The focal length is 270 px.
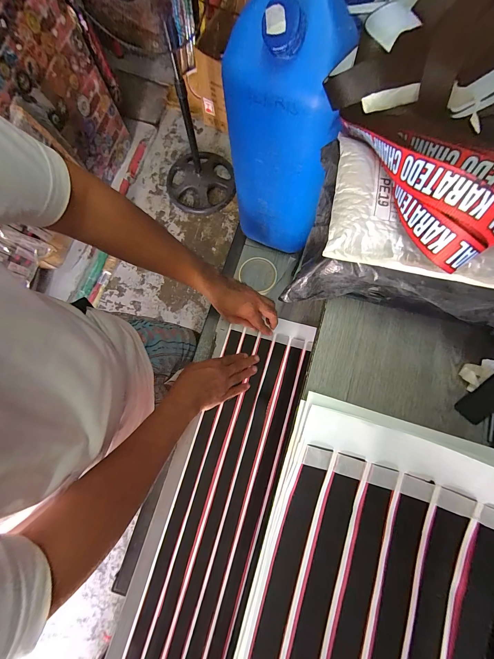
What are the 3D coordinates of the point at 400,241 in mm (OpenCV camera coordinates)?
(128, -73, 224)

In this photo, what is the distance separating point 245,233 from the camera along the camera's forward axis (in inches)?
25.05

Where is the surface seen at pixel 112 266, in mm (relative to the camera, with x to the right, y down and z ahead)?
(-740, -349, 1482)

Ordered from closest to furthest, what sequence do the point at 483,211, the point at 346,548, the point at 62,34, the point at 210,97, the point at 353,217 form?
the point at 483,211 < the point at 353,217 < the point at 346,548 < the point at 62,34 < the point at 210,97

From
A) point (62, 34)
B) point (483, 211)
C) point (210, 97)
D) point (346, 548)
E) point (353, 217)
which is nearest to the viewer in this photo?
point (483, 211)

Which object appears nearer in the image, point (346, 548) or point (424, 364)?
point (346, 548)

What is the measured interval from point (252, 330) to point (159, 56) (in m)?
2.268

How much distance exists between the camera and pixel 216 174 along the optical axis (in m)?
1.638

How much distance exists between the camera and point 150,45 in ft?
5.710

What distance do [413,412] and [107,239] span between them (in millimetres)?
446

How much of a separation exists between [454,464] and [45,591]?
1.247ft

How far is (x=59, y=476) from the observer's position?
288 millimetres

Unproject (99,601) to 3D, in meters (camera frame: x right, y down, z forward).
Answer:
(-0.658, 1.212, 1.198)

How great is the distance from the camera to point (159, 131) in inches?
70.33

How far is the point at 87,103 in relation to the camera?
1307mm

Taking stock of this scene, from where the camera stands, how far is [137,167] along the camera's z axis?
1.670 metres

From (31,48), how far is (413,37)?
4.830 feet

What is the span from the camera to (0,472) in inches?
8.86

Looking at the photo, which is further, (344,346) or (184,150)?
(184,150)

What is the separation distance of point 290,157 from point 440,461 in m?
0.410

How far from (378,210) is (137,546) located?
701 mm

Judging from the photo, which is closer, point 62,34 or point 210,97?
point 62,34

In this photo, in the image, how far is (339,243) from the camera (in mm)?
229
